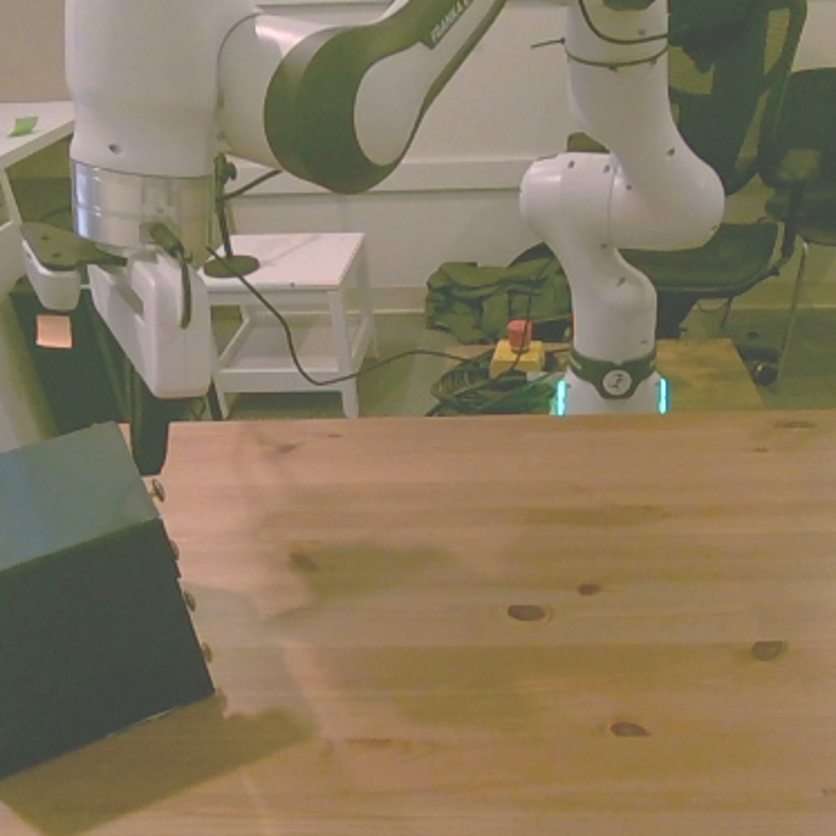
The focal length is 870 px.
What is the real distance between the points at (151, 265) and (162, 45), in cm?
12.4
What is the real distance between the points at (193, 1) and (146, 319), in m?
0.19
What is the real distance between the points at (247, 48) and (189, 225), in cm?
11.6
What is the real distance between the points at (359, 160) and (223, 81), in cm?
10.6
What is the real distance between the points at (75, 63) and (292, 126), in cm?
12.7
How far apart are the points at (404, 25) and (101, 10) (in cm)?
17.8
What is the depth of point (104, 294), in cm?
63.0
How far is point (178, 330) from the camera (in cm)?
52.6
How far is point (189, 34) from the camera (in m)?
0.51
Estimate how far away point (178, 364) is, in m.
0.53
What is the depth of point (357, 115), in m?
0.53
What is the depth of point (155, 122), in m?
0.52
